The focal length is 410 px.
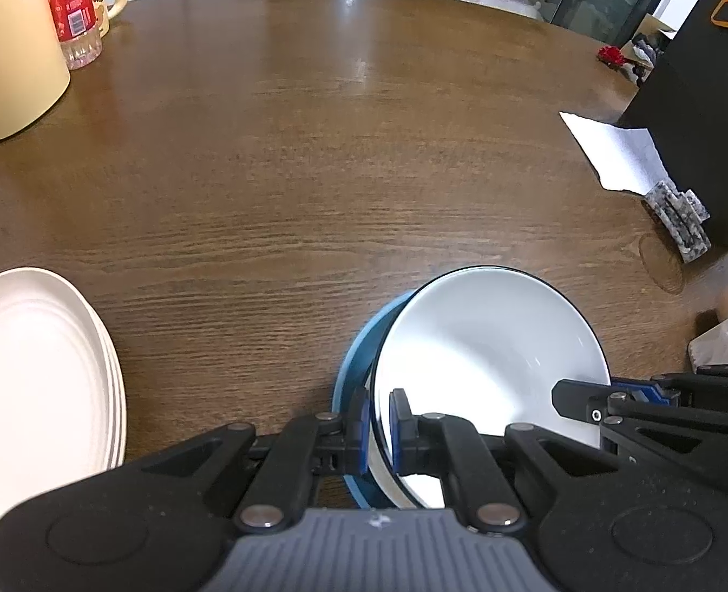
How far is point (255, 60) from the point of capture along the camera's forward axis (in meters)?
0.41

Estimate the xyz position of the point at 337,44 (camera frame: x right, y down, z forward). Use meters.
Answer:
(-0.037, -0.320, 0.444)

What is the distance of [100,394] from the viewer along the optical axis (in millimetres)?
205

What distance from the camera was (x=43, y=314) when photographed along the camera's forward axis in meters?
0.22

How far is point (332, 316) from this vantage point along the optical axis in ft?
0.91

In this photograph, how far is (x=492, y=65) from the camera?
1.586 ft

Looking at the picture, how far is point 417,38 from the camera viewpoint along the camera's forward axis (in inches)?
19.06

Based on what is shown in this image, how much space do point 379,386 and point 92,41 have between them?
56.4cm

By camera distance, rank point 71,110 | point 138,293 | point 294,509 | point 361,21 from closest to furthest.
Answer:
point 294,509 → point 138,293 → point 71,110 → point 361,21

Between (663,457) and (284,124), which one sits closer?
(663,457)

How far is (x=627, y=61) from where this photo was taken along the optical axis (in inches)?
23.51

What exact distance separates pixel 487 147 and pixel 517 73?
0.688 ft

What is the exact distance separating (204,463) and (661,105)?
0.66m

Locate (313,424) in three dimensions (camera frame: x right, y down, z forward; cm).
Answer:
(-1.4, 3.4, 10.4)

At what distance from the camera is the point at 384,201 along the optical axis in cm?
33.0

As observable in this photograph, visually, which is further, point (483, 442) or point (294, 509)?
point (483, 442)

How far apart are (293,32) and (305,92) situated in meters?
0.15

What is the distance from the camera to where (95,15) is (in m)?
0.34

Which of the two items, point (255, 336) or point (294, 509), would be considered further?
point (255, 336)

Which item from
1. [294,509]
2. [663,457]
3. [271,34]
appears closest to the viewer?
[294,509]

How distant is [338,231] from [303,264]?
40mm

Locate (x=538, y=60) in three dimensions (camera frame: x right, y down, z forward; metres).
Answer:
(0.277, -0.380, 0.526)

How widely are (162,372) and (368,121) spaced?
0.967ft
